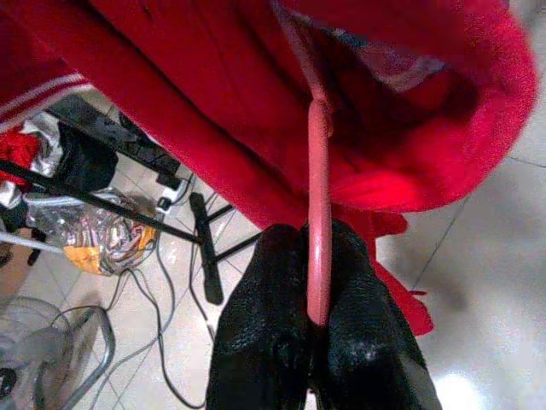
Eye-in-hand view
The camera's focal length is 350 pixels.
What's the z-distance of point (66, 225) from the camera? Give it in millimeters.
1132 mm

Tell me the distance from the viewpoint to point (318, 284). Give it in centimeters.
6.3 cm

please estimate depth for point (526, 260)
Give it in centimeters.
63.6 cm

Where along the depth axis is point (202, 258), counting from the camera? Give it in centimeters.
100.6 cm

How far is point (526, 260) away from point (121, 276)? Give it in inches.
45.8 in

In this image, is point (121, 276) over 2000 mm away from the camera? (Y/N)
N

